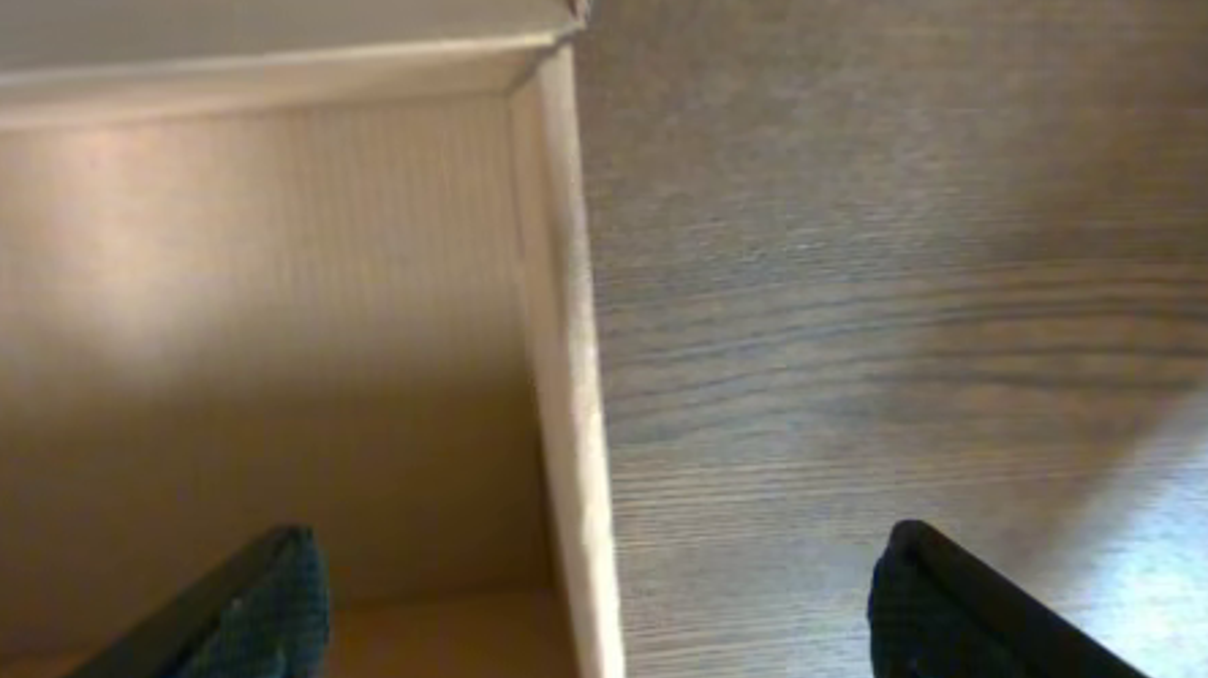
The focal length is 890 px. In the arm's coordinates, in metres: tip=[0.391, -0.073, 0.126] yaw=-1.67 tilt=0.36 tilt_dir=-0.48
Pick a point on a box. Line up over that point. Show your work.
Box: at (167, 309)
Where the gripper would land: (575, 456)
Error right in the image ≈ -0.091 m
Error up in the image ≈ 0.004 m
Image right, in the arm's axes = (cos(yaw), sin(yaw)) = (cos(-1.67), sin(-1.67)) = (-0.099, -0.995)
Image up, in the arm's axes = (-sin(yaw), cos(yaw)) = (0.995, -0.099)
Move = error right * image right + error up * image up = -0.091 * (-0.099, -0.995) + 0.004 * (0.995, -0.099) = (0.013, 0.090) m
Goal = tip + move = (0.391, -0.073) + (0.013, 0.090) = (0.404, 0.017) m
Length of the move = sqrt(0.013^2 + 0.090^2) = 0.091 m
Already lined up (within 0.02 m)? 0.091 >= 0.02, so no
